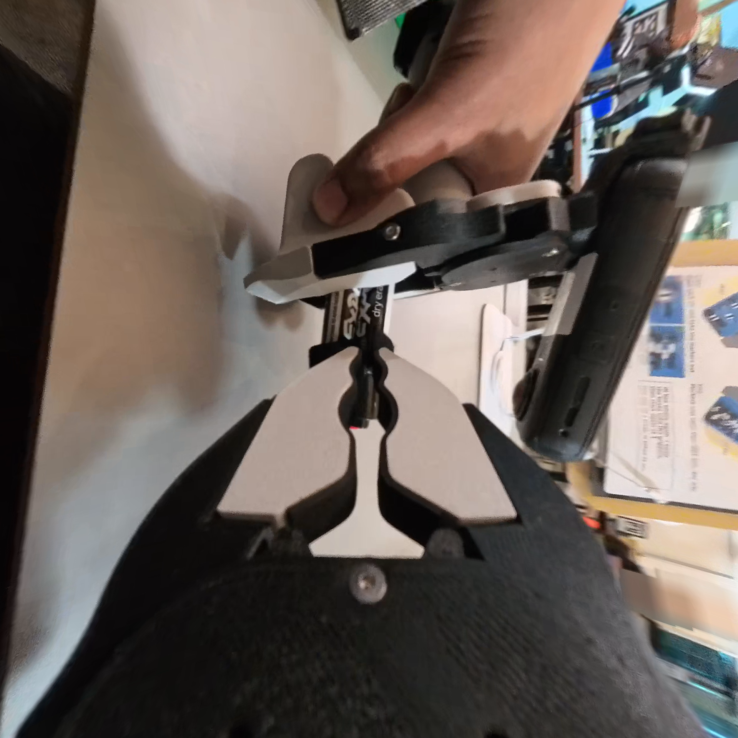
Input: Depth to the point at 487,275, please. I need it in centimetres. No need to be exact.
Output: 14 centimetres.
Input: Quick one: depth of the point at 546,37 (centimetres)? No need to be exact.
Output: 10 centimetres.
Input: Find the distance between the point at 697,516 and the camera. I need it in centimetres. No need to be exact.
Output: 35 centimetres.
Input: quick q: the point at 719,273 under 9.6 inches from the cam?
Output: No.
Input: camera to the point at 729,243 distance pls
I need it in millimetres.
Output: 370 millimetres.
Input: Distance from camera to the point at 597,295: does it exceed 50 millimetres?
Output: Yes.
